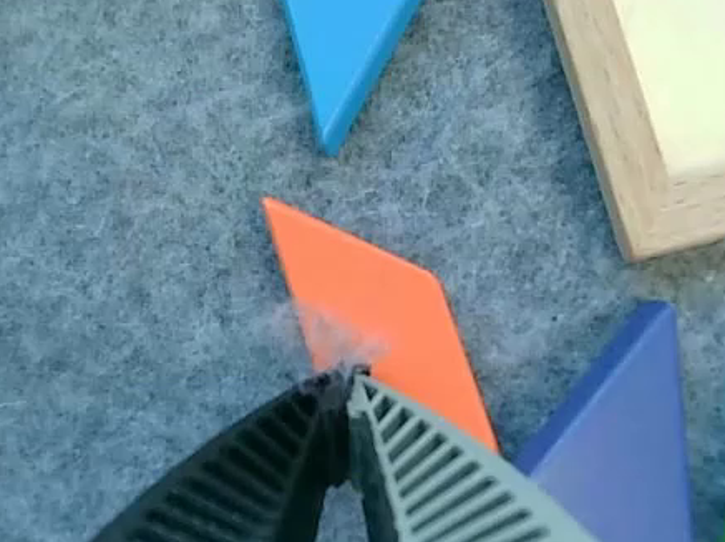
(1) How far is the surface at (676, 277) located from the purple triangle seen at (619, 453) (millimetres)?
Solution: 33
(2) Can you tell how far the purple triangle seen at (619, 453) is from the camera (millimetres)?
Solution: 116
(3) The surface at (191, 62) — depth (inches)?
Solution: 5.8
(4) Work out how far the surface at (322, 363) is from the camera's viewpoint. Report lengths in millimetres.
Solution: 128
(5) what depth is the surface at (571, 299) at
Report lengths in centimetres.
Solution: 13.1
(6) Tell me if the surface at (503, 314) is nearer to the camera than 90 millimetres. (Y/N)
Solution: N
